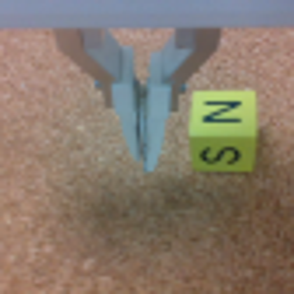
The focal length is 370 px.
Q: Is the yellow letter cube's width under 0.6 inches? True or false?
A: False.
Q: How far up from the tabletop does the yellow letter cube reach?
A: 1.3 inches.
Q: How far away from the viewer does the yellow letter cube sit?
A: 7.6 inches.
